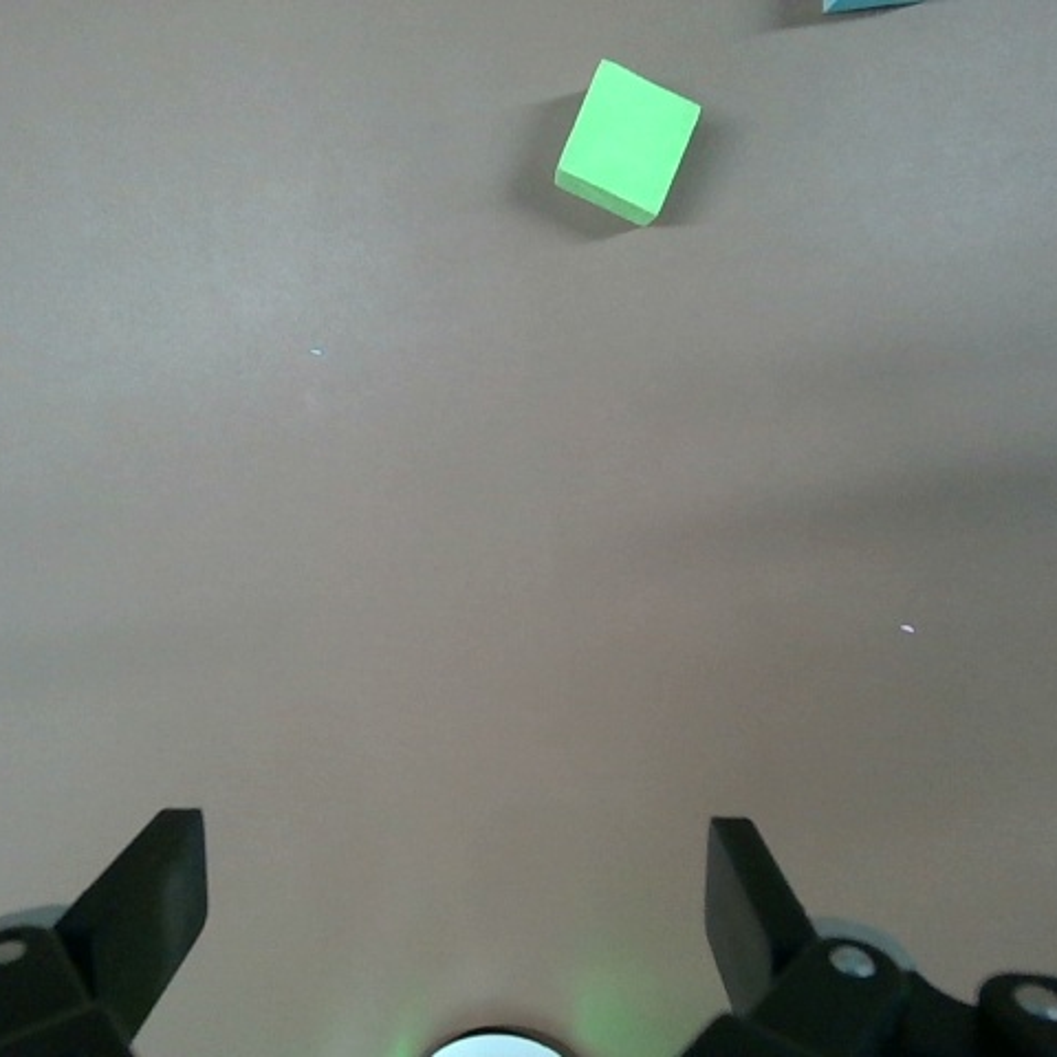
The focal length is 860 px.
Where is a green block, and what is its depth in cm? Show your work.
Position in the image: (624, 153)
Opposite edges: (574, 122), (676, 164)
Apparent span = √((676 - 574)² + (164 - 122)²) = 110 px
Physical span ≈ 5.9 cm
Distance from the camera = focal length × physical span / apparent span = 860 × 5.9 / 110 = 46.1 cm
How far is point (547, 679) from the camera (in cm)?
60.3
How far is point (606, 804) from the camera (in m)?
0.626
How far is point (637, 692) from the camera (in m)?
0.602
